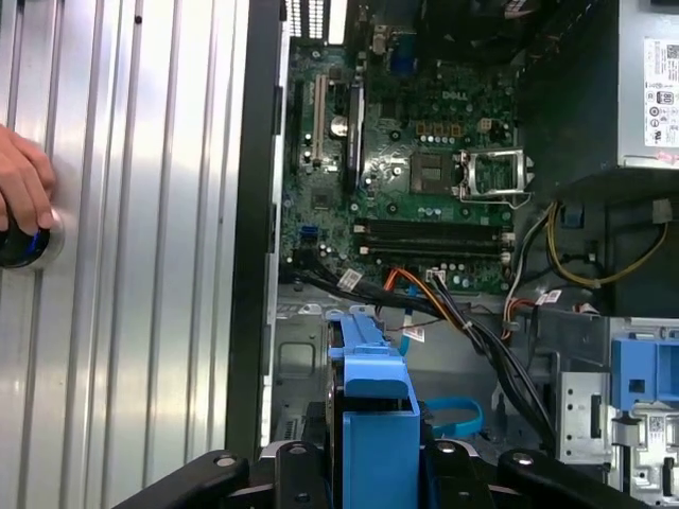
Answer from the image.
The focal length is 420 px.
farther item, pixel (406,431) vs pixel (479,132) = pixel (479,132)
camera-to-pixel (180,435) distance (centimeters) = 42
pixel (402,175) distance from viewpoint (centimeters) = 43
